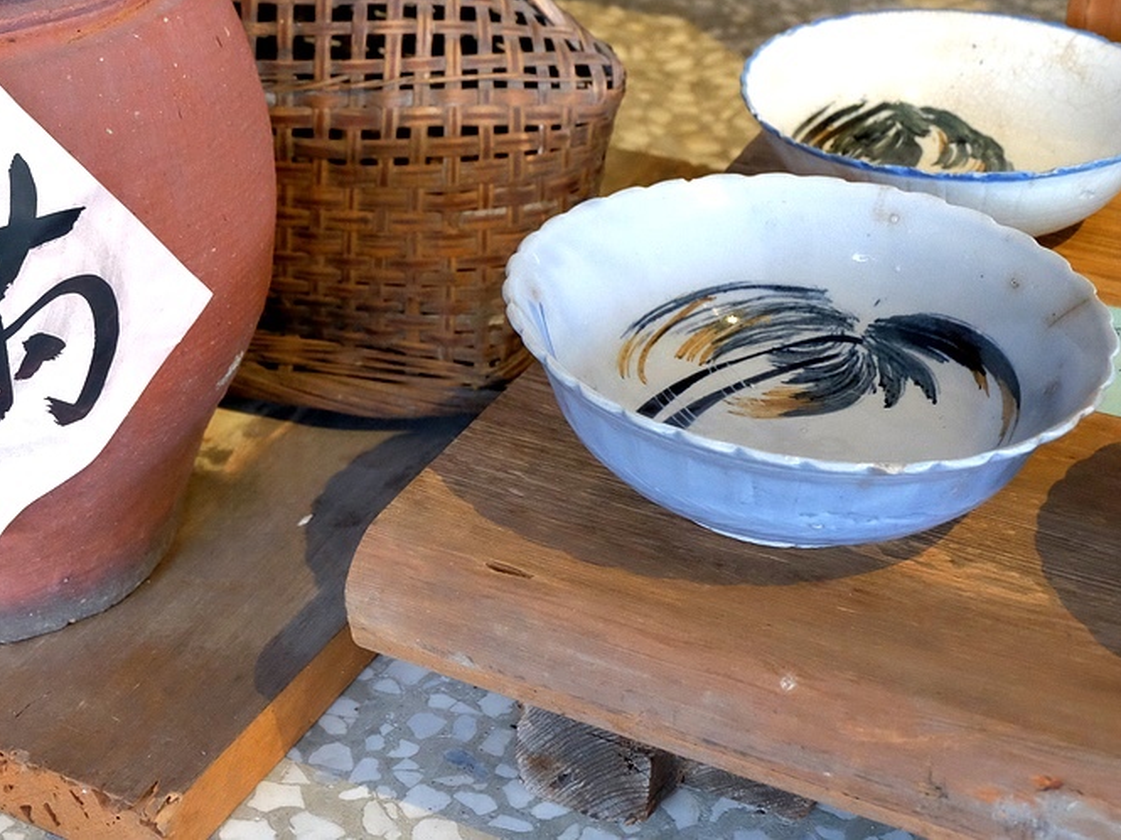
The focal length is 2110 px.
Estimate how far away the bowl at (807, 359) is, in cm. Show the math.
Endpoints: (505, 305), (1116, 355)
True span ≈ 26.6 cm
Span in pixels = sqrt((1116 - 505)^2 + (355 - 305)^2) = 613 px
Depth = focal length * true span / span in pixels = 2110 * 26.6 / 613 = 91.6 cm
